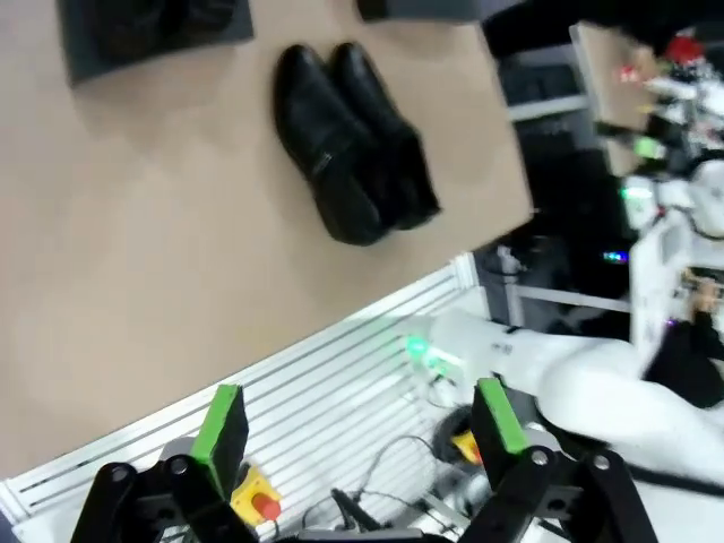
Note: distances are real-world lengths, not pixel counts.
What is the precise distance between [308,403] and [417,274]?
29.7 centimetres

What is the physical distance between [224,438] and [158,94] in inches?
17.22

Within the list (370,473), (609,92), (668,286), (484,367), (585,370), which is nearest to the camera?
(585,370)

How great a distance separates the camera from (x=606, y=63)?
1.244m

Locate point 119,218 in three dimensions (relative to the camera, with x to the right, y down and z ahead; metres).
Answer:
(-0.268, -0.065, 0.398)

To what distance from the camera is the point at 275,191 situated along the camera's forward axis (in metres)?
0.497

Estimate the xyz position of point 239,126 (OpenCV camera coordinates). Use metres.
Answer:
(-0.149, -0.185, 0.464)

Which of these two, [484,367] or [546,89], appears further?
[546,89]

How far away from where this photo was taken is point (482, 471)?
34.72 inches

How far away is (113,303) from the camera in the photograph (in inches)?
15.82

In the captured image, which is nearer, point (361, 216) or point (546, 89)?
point (361, 216)

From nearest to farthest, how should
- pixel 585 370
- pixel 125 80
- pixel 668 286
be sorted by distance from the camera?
pixel 125 80 < pixel 585 370 < pixel 668 286

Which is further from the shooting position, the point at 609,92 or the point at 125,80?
the point at 609,92

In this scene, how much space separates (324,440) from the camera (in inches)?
28.22

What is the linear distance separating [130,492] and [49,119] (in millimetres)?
448

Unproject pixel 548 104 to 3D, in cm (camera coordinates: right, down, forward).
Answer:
(75.5, -70.0, 143.9)

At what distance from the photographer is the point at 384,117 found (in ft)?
1.586

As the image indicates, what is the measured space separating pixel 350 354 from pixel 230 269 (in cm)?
33.1

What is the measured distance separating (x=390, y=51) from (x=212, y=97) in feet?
0.967

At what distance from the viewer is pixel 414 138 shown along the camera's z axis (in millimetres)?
486

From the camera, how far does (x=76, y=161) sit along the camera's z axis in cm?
36.3

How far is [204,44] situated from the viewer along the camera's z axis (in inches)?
14.77

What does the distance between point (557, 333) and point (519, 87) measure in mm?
1479
